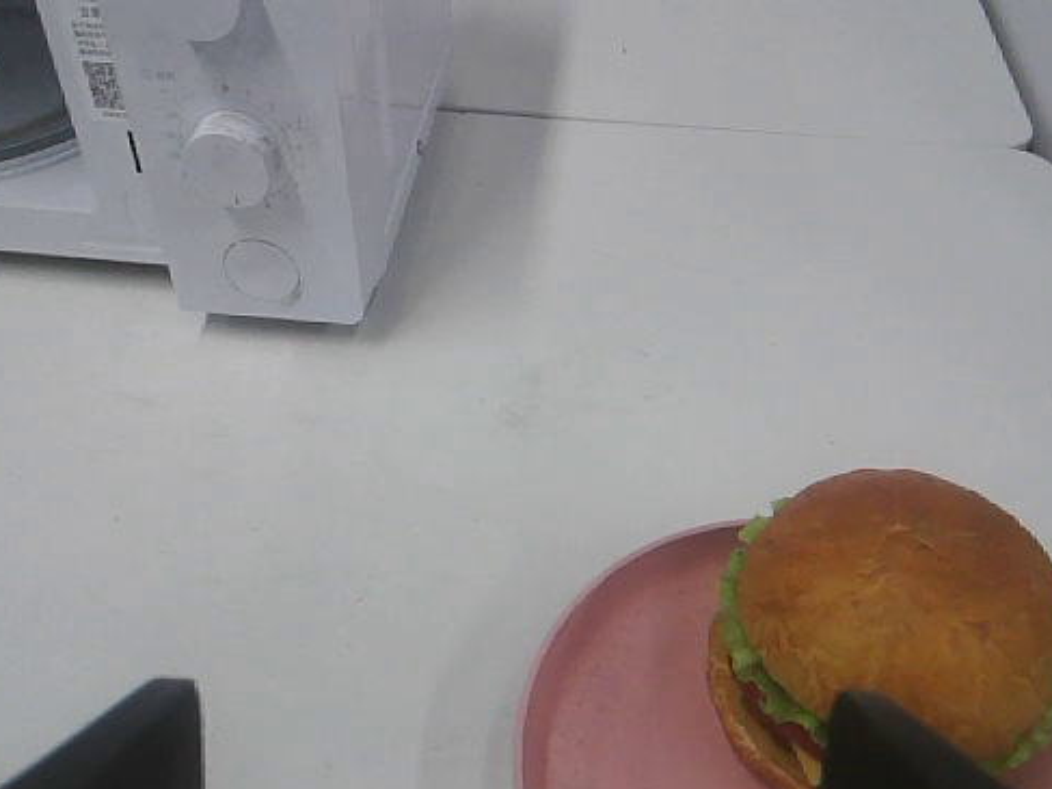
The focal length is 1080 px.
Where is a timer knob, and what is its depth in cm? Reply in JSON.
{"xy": [232, 163], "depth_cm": 45.5}
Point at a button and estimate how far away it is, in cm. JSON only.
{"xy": [260, 271], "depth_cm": 51.6}
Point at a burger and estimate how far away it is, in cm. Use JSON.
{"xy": [891, 582], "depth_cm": 32.0}
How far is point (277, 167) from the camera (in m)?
0.468
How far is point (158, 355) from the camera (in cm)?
54.0
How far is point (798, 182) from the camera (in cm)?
65.3
